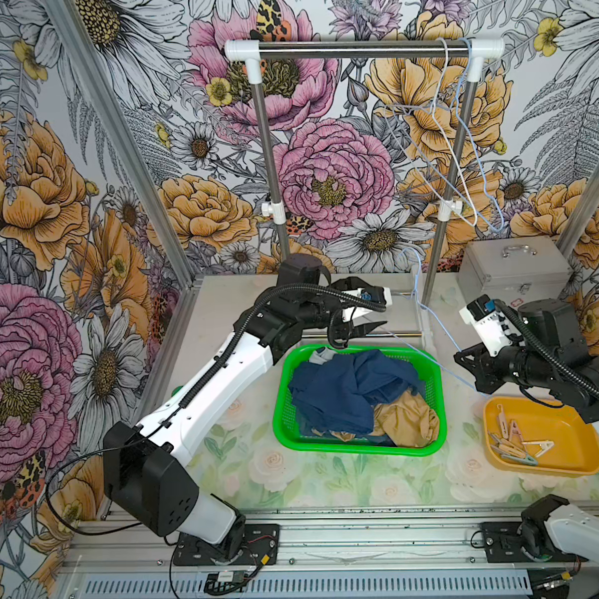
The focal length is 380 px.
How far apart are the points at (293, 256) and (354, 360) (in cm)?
35.0
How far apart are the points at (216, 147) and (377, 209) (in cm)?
44.8
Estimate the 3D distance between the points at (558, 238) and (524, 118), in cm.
41.8
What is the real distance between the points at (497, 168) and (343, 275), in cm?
56.0
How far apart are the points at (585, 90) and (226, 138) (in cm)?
83.9
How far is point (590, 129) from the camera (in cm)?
92.0
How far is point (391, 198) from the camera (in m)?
1.062
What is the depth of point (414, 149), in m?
0.957
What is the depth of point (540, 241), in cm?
113.4
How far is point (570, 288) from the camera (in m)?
1.172
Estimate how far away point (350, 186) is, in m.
1.032
